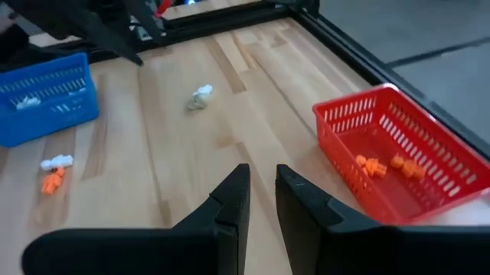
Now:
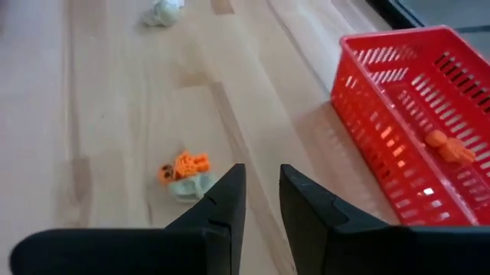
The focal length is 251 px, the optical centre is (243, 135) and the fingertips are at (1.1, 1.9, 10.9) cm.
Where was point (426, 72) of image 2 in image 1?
[385, 115]
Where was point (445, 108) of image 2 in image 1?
[402, 139]
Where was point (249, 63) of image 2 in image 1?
[261, 126]
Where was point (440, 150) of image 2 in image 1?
[402, 170]
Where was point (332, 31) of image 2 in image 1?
[320, 92]
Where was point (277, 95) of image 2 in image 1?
[281, 145]
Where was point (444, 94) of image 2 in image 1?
[399, 129]
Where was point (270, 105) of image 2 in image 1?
[277, 153]
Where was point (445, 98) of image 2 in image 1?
[400, 131]
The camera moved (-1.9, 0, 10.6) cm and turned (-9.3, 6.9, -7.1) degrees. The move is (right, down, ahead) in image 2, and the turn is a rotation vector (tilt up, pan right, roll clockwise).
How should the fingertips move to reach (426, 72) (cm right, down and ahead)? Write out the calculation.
Same point in image 1: (385, 115)
Lens distortion: small
Without the rotation = (385, 115) rotated by (9.3, -6.9, 7.1) degrees = (354, 91)
Shift in x = 354 − 426 = -72 px
Pixels from centre = 354 − 243 = 111 px
Depth = (focal length × move right − pixels from centre × move ahead) / shift = (251 × (-1.9) − 111 × 10.6) / (-72) = (-476.9 − 1176.6) / (-72) = -1653.5 / (-72) = 23.0 cm
Right of the camera ≈ 17.0 cm
Down from the camera ≈ -5.9 cm
Offset = (right, down, depth) − fingertips = (17.0, -5.9, 23.0) − (1.1, 1.9, 10.9) = (15.9, -7.8, 12.1) cm
Between the fingers? no
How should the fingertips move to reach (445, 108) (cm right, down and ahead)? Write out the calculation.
Same point in image 1: (402, 139)
Lens distortion: small
Without the rotation = (402, 139) rotated by (9.3, -6.9, 7.1) degrees = (364, 116)
Shift in x = 364 − 445 = -81 px
Pixels from centre = 364 − 243 = 121 px
Depth = (focal length × move right − pixels from centre × move ahead) / shift = (251 × (-1.9) − 121 × 10.6) / (-81) = (-476.9 − 1282.6) / (-81) = -1759.5 / (-81) = 21.7 cm
Right of the camera ≈ 17.7 cm
Down from the camera ≈ -2.3 cm
Offset = (right, down, depth) − fingertips = (17.7, -2.3, 21.7) − (1.1, 1.9, 10.9) = (16.6, -4.2, 10.8) cm
Between the fingers? no
